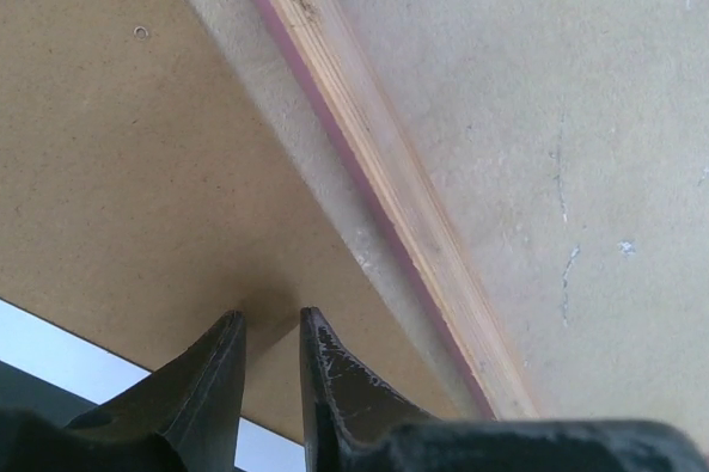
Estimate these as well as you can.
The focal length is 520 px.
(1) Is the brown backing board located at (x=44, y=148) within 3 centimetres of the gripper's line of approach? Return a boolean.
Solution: False
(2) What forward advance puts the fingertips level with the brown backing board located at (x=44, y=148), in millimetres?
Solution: 24
